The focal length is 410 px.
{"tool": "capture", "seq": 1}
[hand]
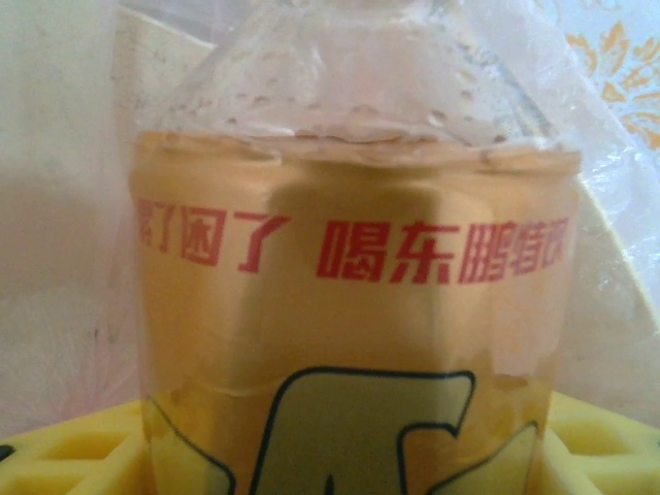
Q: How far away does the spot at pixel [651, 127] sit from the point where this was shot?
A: about 16.0 cm
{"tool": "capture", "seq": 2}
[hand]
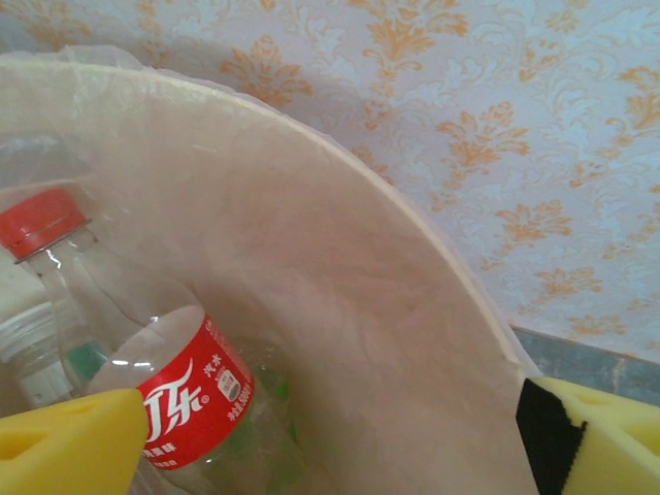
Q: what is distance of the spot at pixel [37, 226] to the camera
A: about 15.3 cm
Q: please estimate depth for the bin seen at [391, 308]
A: about 14.6 cm
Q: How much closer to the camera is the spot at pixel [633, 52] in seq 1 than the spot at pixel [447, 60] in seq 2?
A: 7.0 cm
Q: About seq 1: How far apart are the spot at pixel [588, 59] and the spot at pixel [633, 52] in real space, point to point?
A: about 1.4 cm
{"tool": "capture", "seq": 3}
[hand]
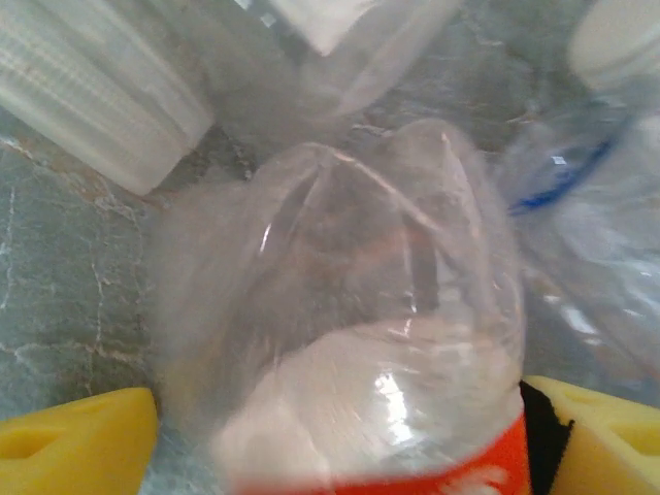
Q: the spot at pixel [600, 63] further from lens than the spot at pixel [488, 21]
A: no
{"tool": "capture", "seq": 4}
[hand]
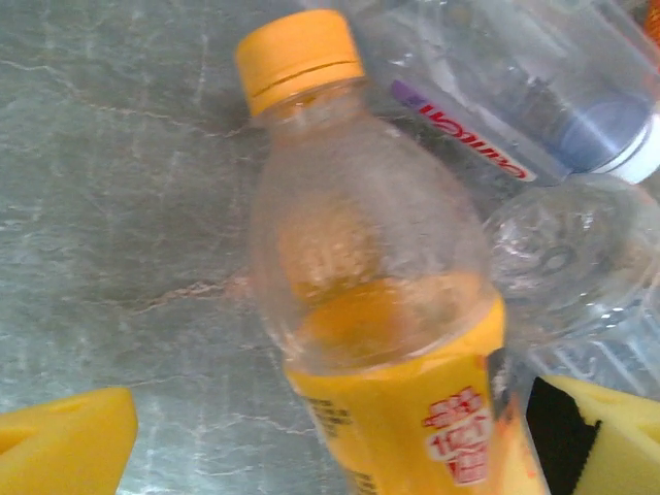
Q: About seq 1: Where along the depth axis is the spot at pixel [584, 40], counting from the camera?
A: about 15.2 cm
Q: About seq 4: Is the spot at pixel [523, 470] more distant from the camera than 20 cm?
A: no
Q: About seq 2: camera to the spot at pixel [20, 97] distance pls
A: about 13.5 cm
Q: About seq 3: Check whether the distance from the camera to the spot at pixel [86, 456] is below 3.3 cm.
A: no
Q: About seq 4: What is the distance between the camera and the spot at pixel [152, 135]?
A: about 12.2 cm
